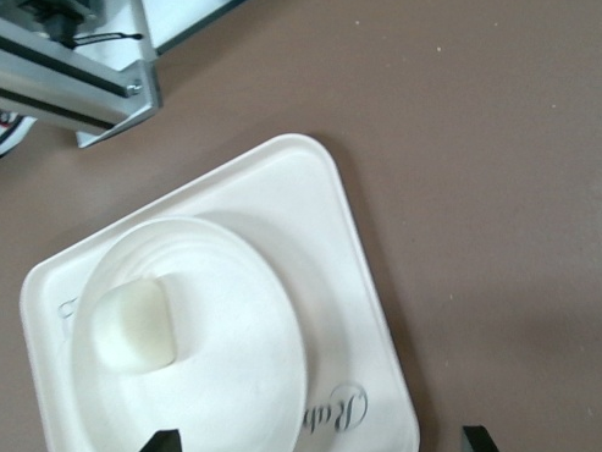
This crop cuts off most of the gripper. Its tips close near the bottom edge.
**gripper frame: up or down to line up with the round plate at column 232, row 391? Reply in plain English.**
For pointing at the round plate at column 232, row 391, the required vertical shift in the tool frame is down.

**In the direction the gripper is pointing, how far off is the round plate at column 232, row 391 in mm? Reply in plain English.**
154 millimeters more.

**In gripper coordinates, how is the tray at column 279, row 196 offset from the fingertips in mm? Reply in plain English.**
Move 36 millimeters to the left, 87 millimeters up and 154 millimeters forward.

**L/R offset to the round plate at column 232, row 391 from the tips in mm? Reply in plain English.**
Should be 70 millimeters to the left.

